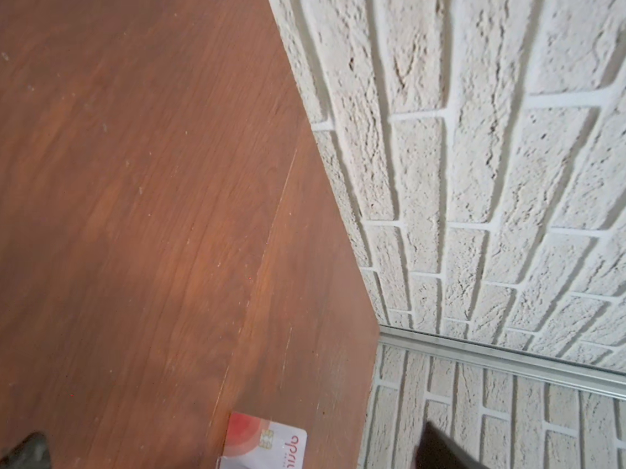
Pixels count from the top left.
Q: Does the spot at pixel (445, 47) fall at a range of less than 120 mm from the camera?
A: No.
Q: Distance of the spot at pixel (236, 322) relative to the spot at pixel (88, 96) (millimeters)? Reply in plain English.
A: The real-world distance between the spot at pixel (88, 96) and the spot at pixel (236, 322) is approximately 167 mm.
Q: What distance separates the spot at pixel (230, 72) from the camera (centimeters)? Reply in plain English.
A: The z-distance from the camera to the spot at pixel (230, 72) is 21.8 cm.
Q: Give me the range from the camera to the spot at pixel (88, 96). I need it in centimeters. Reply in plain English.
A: The spot at pixel (88, 96) lies at roughly 12.7 cm from the camera.
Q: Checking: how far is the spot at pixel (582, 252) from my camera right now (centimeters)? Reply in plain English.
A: The range from the camera to the spot at pixel (582, 252) is 47.4 cm.
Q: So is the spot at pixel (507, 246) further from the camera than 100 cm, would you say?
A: No.
